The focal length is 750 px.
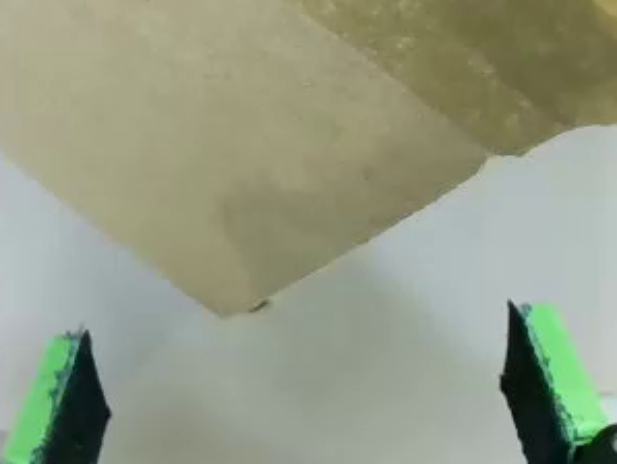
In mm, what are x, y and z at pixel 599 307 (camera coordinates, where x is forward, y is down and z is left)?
(270, 30, -109)

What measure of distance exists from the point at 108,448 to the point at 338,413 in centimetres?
7.8

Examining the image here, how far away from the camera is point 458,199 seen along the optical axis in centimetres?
26.2

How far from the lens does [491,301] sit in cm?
26.2

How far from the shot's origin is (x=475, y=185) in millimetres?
263

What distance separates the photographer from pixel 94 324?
24.0cm

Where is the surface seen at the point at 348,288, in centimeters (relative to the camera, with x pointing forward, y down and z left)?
(25.4, 1.9, -1.4)

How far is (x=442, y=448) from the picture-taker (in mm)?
259

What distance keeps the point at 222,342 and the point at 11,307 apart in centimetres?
7.1

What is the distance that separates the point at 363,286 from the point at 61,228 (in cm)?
10.3

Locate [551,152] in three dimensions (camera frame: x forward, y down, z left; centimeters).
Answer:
(26.8, -2.8, -9.0)

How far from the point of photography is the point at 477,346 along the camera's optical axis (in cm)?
26.2

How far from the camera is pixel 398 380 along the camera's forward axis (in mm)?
257

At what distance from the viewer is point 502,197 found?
26.4cm

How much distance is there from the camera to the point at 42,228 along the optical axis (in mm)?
238
